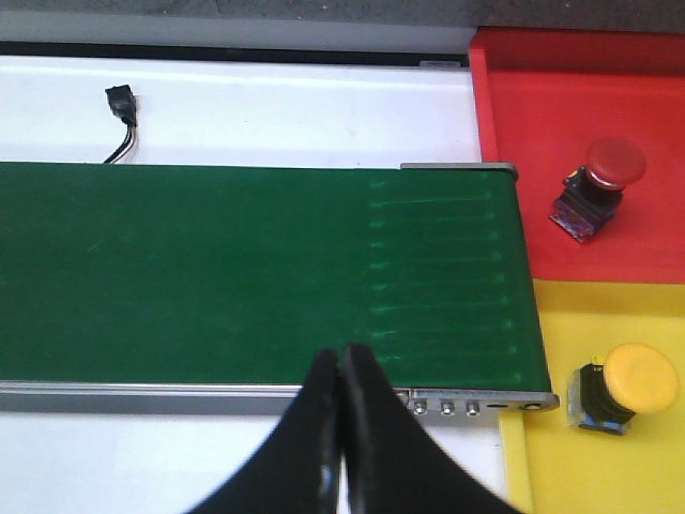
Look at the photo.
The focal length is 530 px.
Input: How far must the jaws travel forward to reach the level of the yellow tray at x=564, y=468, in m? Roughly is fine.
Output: roughly 0.16 meters
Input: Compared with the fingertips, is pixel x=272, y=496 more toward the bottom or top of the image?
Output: bottom
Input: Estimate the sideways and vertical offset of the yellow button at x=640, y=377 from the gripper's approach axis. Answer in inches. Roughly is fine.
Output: right by 6 inches, down by 4 inches
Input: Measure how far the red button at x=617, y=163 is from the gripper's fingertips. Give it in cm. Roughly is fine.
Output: roughly 30 centimeters
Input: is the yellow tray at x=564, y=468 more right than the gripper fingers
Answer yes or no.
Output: yes
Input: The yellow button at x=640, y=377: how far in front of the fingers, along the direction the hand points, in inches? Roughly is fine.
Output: roughly 5 inches
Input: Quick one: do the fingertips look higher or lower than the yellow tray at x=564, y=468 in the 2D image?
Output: higher
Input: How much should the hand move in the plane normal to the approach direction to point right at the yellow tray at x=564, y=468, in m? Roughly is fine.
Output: right by 0.13 meters, down by 0.17 meters
